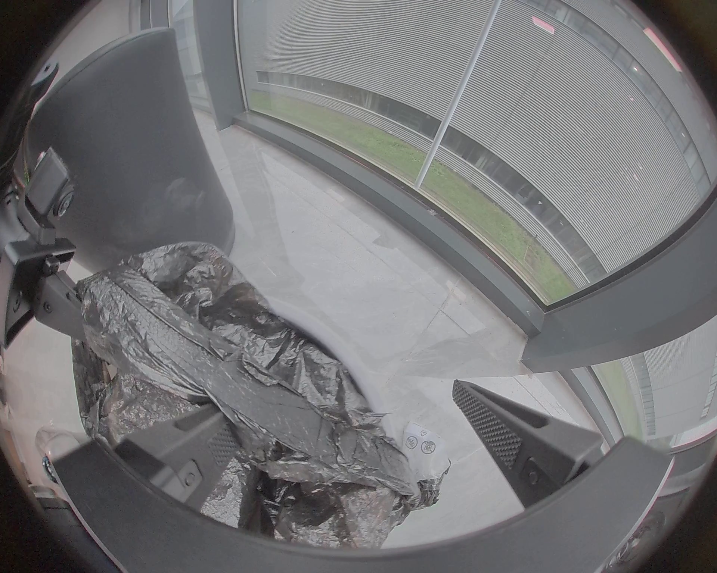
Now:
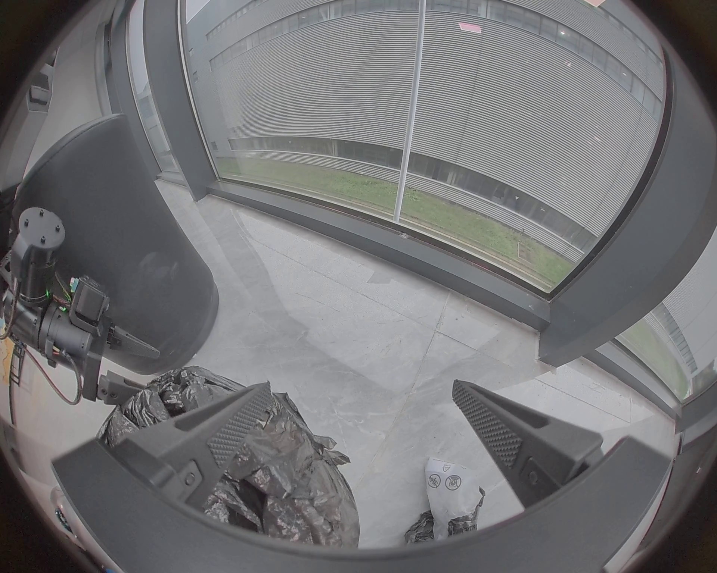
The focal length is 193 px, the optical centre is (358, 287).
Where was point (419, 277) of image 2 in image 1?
[434, 255]
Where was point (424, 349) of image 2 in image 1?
[426, 323]
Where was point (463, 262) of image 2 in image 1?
[479, 252]
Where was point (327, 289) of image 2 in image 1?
[346, 245]
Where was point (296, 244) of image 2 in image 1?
[320, 194]
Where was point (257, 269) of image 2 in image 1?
[277, 212]
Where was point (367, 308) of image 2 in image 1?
[381, 273]
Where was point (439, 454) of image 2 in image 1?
[419, 420]
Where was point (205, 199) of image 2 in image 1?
[229, 129]
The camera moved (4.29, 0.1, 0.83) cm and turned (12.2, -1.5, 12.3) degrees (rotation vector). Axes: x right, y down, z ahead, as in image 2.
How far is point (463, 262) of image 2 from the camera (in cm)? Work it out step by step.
In image 1: (479, 252)
Lens distortion: too large to triangulate
Depth by eye ≈ 42.8 cm
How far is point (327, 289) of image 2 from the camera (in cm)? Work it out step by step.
In image 1: (346, 245)
Lens distortion: small
Without the rotation = (346, 245) rotated by (-12.2, 1.5, -12.3) degrees = (347, 289)
Shift in x = 347 − 327 = 20 px
Pixels from centre = 347 − 358 = -11 px
Depth = (focal length × move right − pixels from centre × move ahead) / shift = (193 × 4.29 − (-11) × 0.83) / 20 = (827.97 − (-9.13)) / 20 = 837.1 / 20 = 41.9 cm
